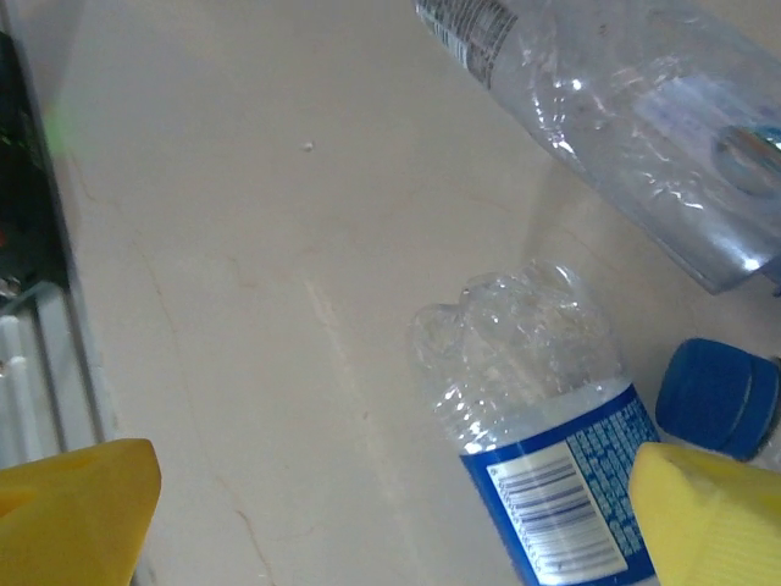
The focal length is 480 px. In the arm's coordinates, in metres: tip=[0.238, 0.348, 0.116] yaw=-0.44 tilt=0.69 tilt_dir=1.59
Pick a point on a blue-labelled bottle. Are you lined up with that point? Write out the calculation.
Blue-labelled bottle: pixel (549, 427)
Spot straight below the gripper: (450, 431)
Error right in the picture ≈ 0.028 m
Error up in the picture ≈ 0.003 m
Picture right, in the arm's axes = (cos(yaw), sin(yaw)) = (cos(-0.44), sin(-0.44)) = (0.905, -0.426)
Picture up, in the arm's axes = (-sin(yaw), cos(yaw)) = (0.426, 0.905)
Move = error right × picture right + error up × picture up = 0.028 × (0.905, -0.426) + 0.003 × (0.426, 0.905) = (0.027, -0.009) m
New position = tip + move = (0.238, 0.348) + (0.027, -0.009) = (0.265, 0.339) m
Length of the move = √(0.027² + (-0.009)²) = 0.028 m
Lined up (within 0.02 m)? 0.028 ≥ 0.02, so no
